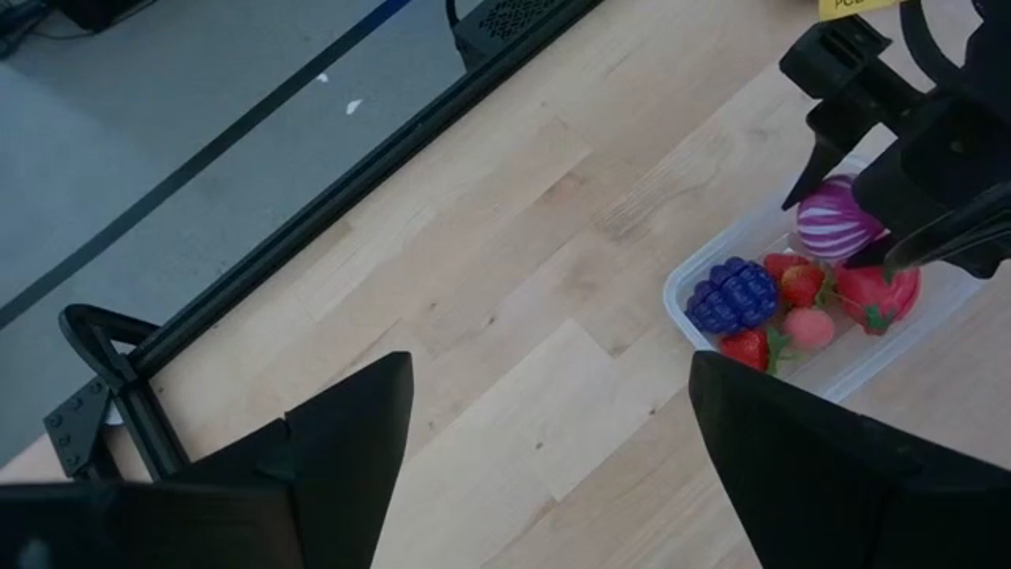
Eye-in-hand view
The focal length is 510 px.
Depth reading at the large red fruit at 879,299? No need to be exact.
32 centimeters.
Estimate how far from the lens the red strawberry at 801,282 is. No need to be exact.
33 centimeters.
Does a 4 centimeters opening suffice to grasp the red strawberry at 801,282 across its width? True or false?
True.
